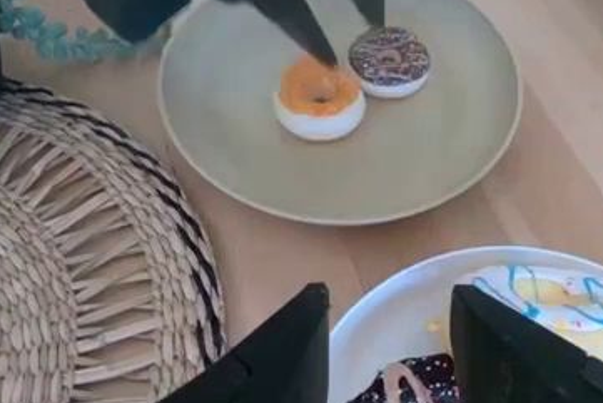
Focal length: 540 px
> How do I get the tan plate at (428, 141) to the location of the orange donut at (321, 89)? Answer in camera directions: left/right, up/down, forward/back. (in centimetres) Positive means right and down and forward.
(-6, -3, -1)
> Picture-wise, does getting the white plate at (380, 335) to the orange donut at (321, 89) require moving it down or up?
up
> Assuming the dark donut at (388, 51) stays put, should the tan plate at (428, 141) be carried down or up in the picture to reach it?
up
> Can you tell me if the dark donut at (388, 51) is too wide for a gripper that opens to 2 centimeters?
yes
